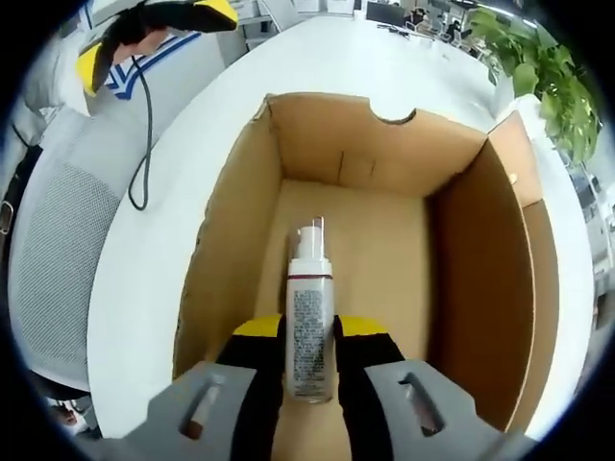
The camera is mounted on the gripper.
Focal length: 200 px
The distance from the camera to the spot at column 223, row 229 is 8 centimetres.
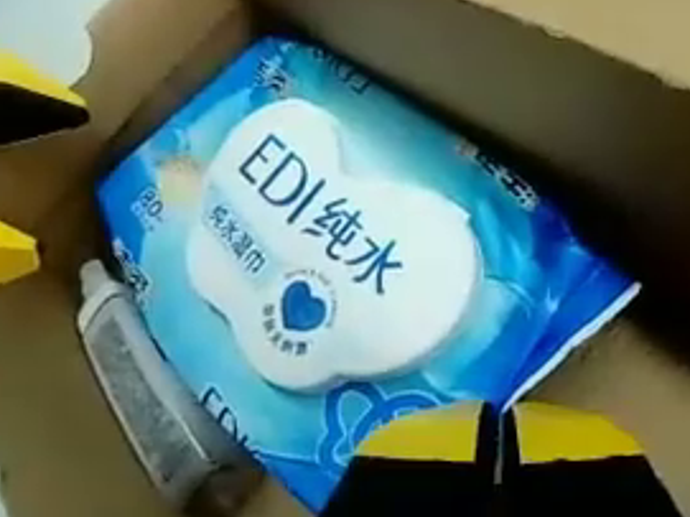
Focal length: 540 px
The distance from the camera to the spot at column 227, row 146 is 19 centimetres.
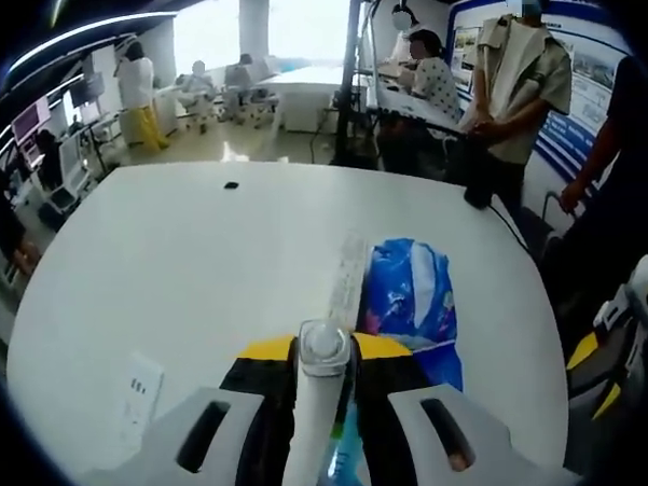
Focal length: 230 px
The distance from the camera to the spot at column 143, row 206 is 37 centimetres.
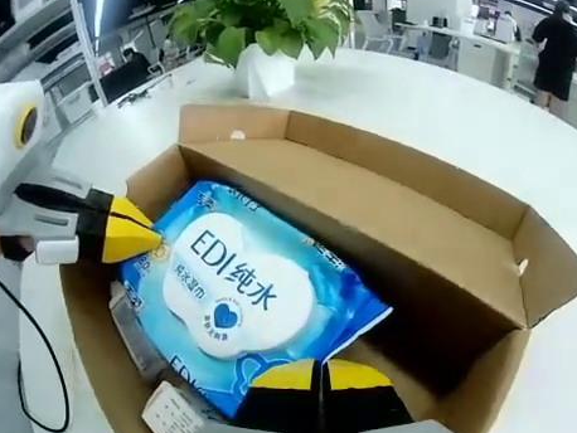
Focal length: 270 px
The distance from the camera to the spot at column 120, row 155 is 50 centimetres.
